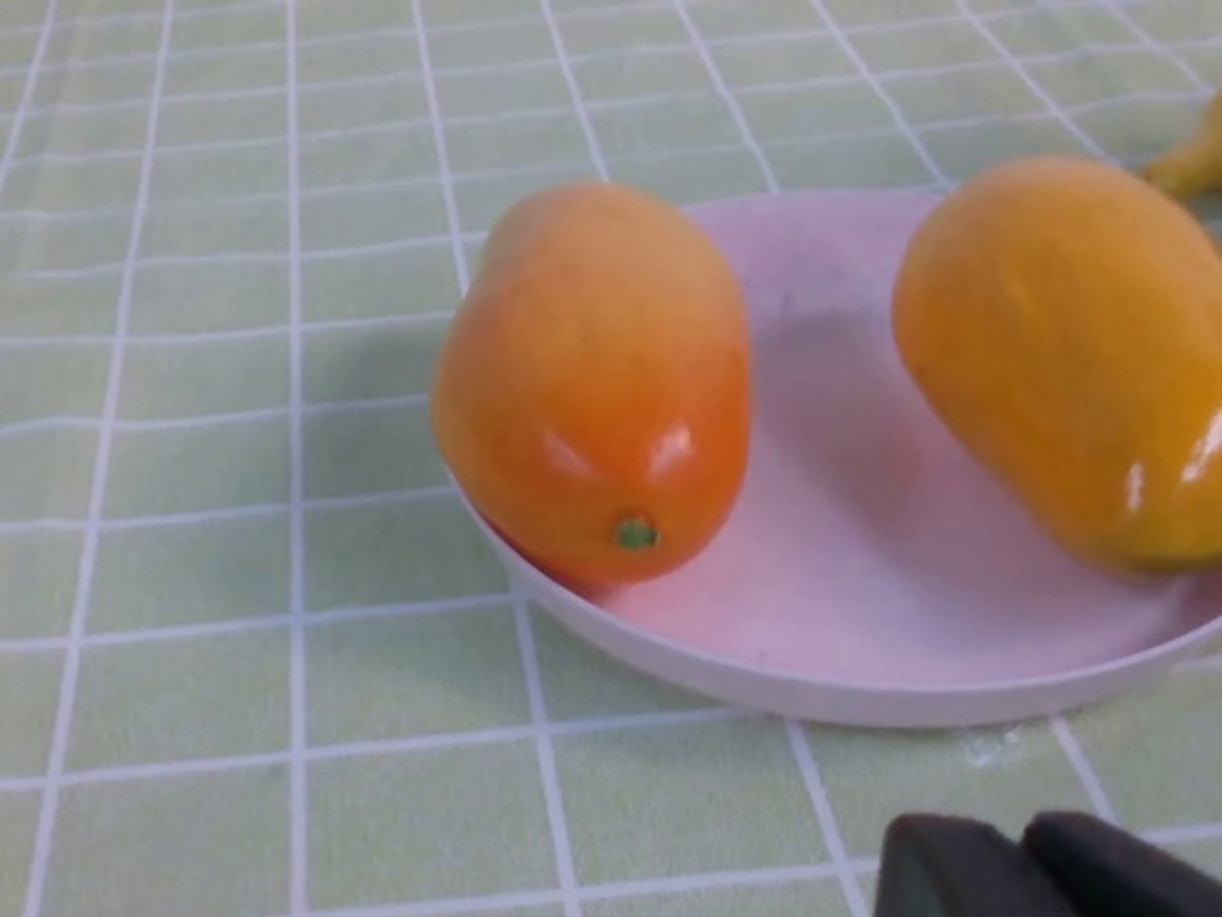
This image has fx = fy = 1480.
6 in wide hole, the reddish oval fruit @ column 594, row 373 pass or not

Yes

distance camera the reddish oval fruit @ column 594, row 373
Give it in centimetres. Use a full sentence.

Relative to the camera, the reddish oval fruit @ column 594, row 373 sits at a depth of 28.2 cm.

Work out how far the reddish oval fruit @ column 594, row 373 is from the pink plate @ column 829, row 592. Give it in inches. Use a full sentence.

Measured point to point, the reddish oval fruit @ column 594, row 373 and the pink plate @ column 829, row 592 are 2.9 in apart.

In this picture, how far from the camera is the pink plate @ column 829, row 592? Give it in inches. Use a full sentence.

The range from the camera to the pink plate @ column 829, row 592 is 12.3 in.

